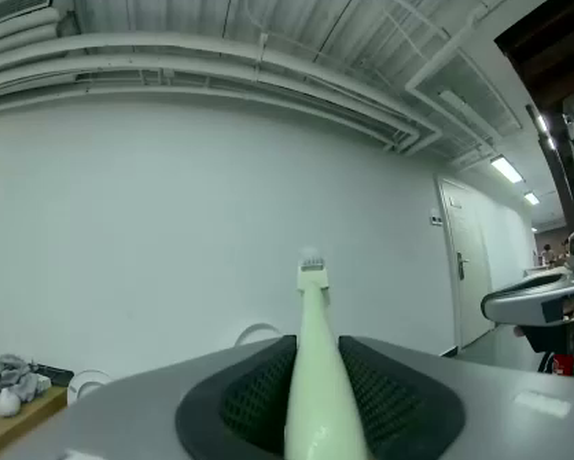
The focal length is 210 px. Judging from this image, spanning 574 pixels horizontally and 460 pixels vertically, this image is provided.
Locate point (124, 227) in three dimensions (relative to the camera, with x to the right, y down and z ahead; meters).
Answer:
(-0.898, -0.024, 1.017)

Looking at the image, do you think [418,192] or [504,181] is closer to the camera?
[418,192]

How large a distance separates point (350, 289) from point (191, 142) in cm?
142.8

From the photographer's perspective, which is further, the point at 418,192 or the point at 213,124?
the point at 418,192

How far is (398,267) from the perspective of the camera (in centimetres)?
152.9

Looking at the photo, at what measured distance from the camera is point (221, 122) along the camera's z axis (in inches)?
53.24

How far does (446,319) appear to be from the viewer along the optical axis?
1.599 m

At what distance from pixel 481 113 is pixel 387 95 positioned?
1.206m

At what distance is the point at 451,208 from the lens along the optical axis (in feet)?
6.695

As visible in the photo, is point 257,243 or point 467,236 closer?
point 257,243

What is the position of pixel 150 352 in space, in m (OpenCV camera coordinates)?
(-0.732, 0.621, 0.902)

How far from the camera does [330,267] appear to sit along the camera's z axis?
1324 millimetres

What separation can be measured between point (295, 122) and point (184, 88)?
0.844m

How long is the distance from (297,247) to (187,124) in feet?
3.604

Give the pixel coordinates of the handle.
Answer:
(324, 430)

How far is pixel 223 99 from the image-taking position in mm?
1407

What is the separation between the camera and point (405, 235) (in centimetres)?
164.2

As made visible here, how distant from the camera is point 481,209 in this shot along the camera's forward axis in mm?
2388
